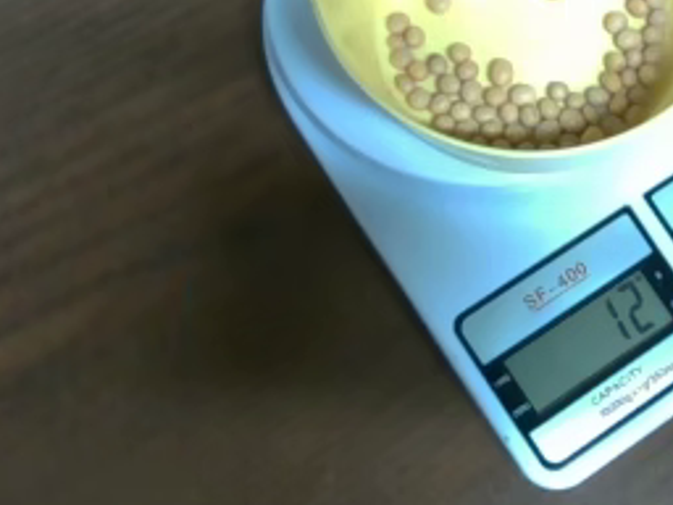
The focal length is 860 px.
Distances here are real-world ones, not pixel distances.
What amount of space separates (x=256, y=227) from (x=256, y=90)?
5.1 cm

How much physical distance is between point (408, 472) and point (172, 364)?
3.36 inches

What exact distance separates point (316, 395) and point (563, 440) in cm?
8.2

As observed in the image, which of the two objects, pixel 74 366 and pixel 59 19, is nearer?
pixel 74 366

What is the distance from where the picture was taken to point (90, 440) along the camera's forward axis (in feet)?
0.966

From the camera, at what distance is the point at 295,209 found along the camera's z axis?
304mm

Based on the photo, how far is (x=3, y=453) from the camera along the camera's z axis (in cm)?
29.9

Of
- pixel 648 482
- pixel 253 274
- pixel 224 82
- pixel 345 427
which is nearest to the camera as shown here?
pixel 648 482

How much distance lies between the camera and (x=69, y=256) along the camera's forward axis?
1.031 ft

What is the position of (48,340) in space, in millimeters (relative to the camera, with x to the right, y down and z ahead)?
(-91, 29, 307)

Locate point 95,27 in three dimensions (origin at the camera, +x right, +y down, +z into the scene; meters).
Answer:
(-0.085, -0.082, 0.339)

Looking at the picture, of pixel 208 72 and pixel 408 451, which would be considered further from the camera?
pixel 208 72

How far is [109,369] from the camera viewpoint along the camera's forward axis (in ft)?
0.985

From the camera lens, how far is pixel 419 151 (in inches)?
10.08

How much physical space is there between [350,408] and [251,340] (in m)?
0.041

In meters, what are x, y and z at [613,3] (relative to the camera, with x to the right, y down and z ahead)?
(0.087, -0.079, 0.259)

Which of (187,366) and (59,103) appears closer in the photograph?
(187,366)

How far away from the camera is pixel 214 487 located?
0.282 meters

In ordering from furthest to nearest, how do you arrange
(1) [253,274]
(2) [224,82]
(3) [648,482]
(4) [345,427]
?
(2) [224,82] → (1) [253,274] → (4) [345,427] → (3) [648,482]

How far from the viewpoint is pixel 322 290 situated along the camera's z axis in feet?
0.963

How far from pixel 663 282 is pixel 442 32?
10.4 cm

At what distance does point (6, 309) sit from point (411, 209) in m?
0.140

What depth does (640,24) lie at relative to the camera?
0.837 feet
